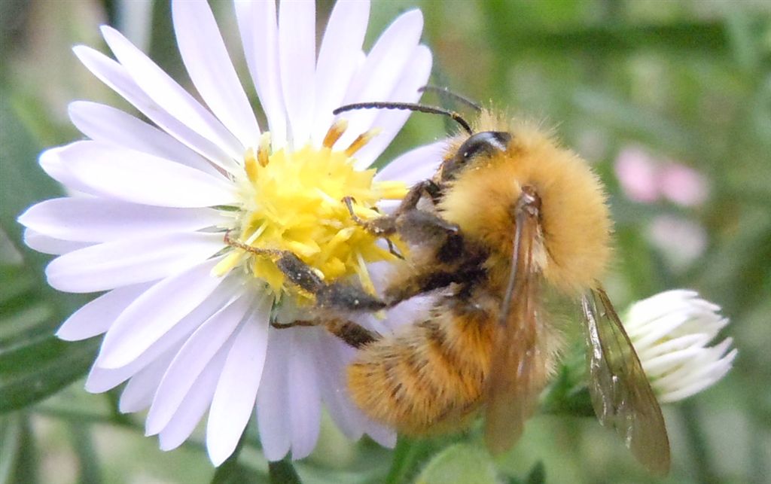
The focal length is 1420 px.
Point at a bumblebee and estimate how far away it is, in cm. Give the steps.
Position in the image: (494, 293)
Opposite edges: (448, 111), (519, 436)
Apparent size = √((519 - 448)² + (436 - 111)²) = 333 px
Physical size ≈ 1.4 cm
Distance from the camera = focal length × physical size / apparent size = 1420 × 1.4 / 333 = 6.0 cm
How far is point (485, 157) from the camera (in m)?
0.06
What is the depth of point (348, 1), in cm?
6.2
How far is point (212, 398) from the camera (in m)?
0.06
